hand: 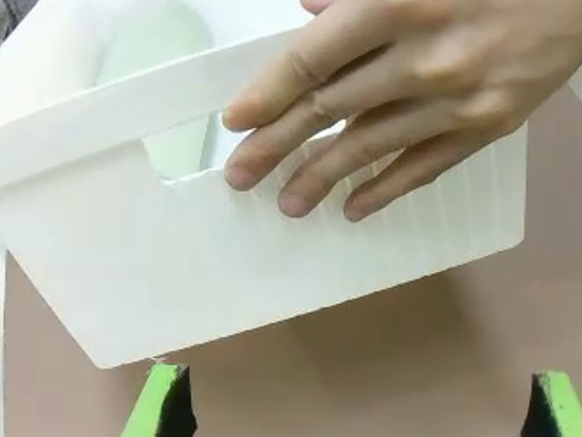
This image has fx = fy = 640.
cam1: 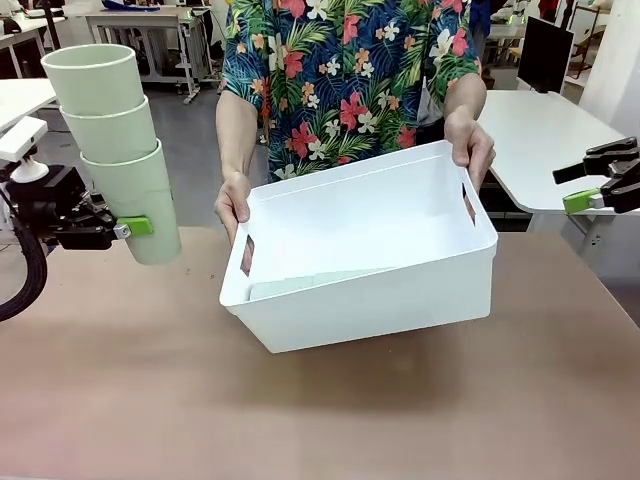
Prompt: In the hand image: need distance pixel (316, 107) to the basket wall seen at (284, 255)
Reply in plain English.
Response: 10.9 centimeters or so.

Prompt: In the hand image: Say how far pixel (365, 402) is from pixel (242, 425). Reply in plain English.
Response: I'd say 9.3 centimeters.

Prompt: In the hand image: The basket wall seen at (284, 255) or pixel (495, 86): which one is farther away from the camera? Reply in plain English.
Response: I think the basket wall seen at (284, 255).

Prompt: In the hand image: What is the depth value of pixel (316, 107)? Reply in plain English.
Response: It's roughly 21.5 centimeters from the lens.

